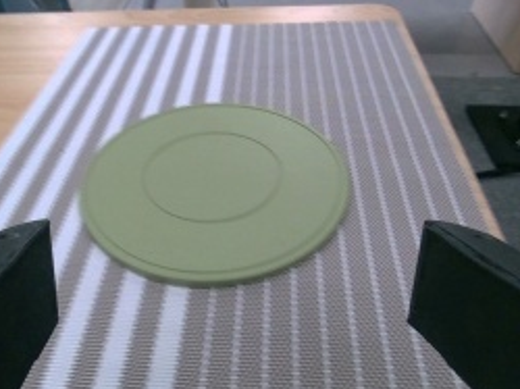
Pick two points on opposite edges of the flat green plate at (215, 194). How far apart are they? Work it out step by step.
Actual size ≈ 15.5 cm
Edges: (82, 195), (348, 195)
Size in pixels = 348 - 82 = 266 px
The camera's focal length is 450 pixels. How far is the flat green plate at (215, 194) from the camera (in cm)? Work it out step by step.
Distance from the camera = focal length * actual size / size in pixels = 450 * 15.5 / 266 = 26.2 cm
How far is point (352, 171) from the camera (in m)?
0.28
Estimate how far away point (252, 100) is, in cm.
34.0
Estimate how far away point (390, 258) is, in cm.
22.7
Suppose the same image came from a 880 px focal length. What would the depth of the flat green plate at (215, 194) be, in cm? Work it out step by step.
Distance from the camera = focal length * actual size / size in pixels = 880 * 15.5 / 266 = 51.3 cm
